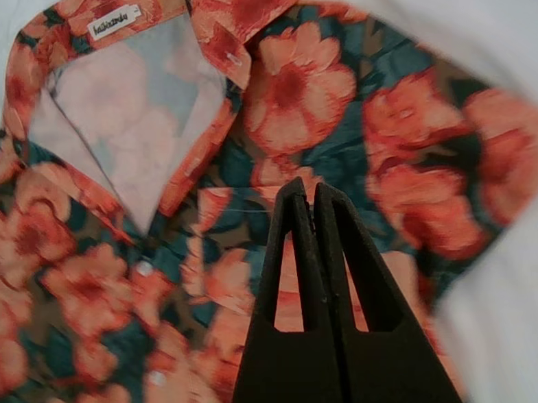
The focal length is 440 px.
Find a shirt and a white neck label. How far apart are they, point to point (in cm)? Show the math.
Shirt: at (204, 87), depth: about 38.9 cm
White neck label: at (122, 17), depth: about 42.0 cm
Gap in the image plane: about 11.5 cm
Depth gap = 42.0 - 38.9 = 3.1 cm
Total distance = sqrt(gap in the image plane^2 + depth gap^2) = sqrt(11.5^2 + 3.1^2) = 11.9 cm
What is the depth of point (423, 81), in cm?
30.7
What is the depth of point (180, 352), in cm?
38.7
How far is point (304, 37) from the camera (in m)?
0.336
